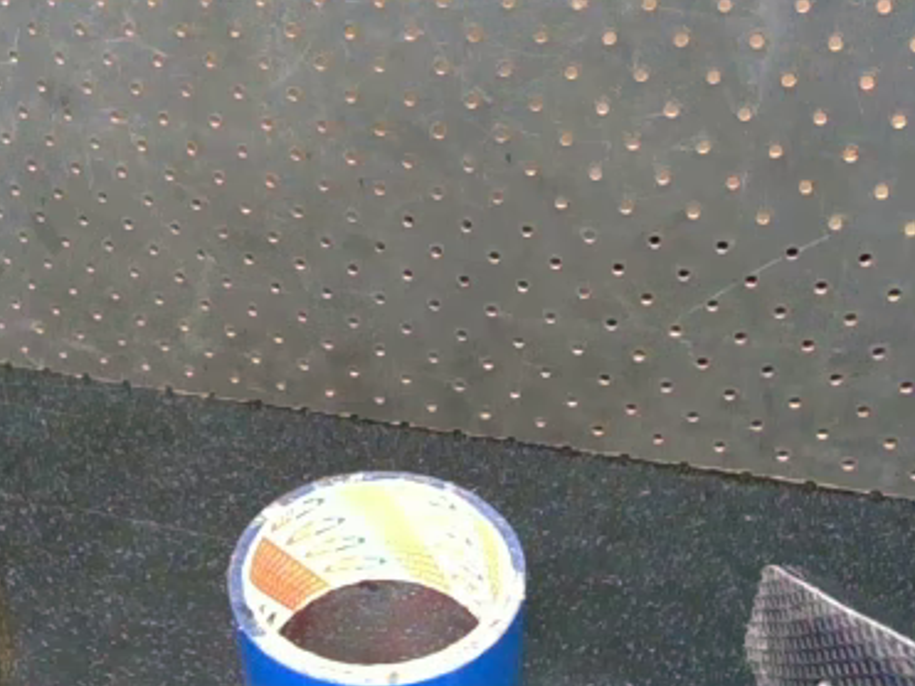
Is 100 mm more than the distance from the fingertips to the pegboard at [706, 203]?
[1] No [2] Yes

1

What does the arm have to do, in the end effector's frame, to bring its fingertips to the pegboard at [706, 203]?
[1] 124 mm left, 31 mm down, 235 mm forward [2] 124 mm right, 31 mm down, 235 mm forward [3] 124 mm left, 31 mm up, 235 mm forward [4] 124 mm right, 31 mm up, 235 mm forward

2

